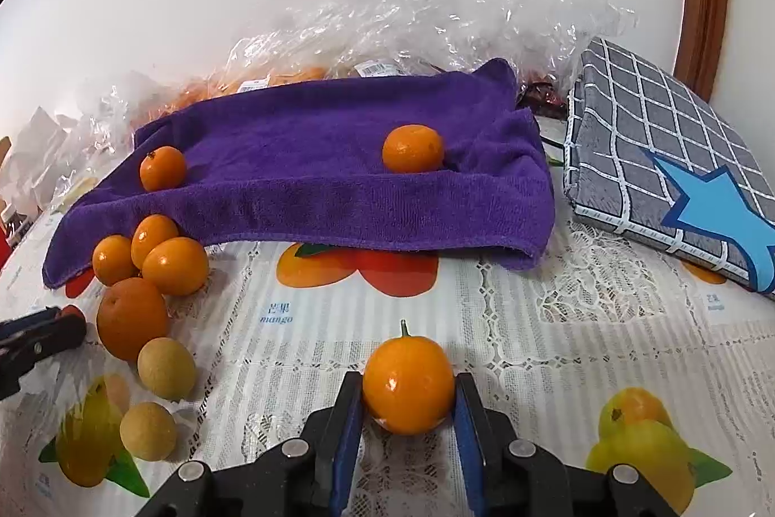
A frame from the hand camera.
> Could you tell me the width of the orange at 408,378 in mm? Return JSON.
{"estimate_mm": 30}
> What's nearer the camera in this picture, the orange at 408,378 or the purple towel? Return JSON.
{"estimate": "orange"}
